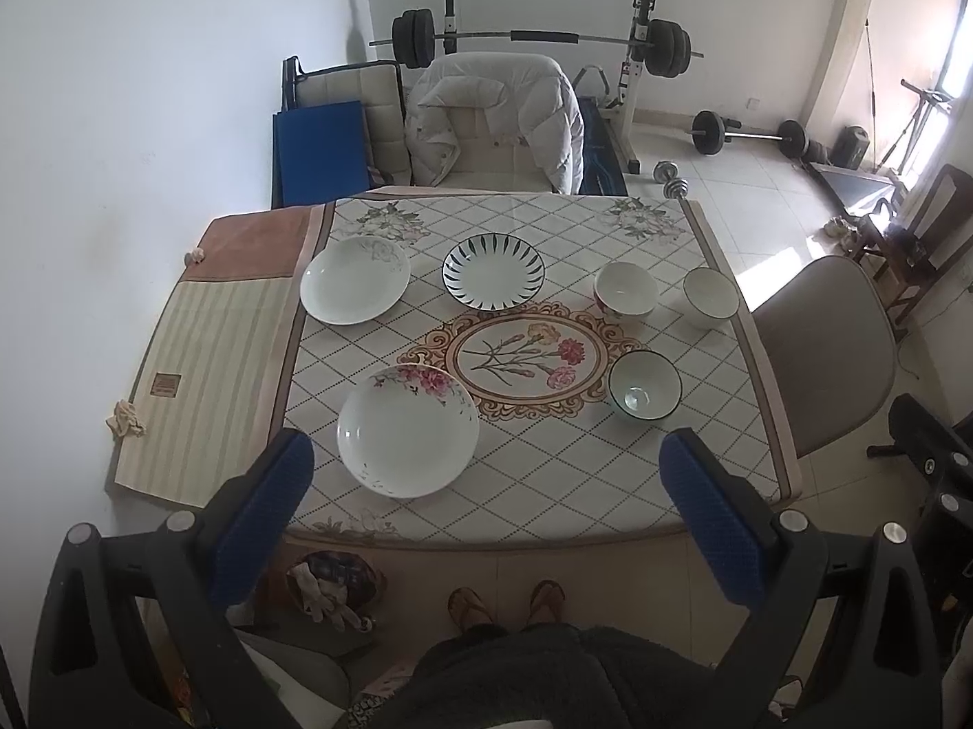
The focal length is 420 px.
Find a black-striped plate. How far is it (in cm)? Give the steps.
Position in the image: (490, 273)
Endpoints: (442, 271), (544, 271)
Size in the image = 544 - 442 = 102 px
Real size ≈ 18.8 cm
Depth = focal length × real size / size in the image = 420 × 18.8 / 102 = 77.4 cm
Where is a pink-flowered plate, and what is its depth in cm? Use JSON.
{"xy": [407, 428], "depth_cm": 60.8}
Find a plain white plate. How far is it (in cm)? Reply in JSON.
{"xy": [357, 276], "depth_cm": 78.8}
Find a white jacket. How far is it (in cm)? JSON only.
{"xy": [525, 96], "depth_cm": 122.4}
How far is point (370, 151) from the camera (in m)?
1.42
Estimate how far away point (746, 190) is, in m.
2.11
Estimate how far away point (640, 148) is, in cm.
231.1
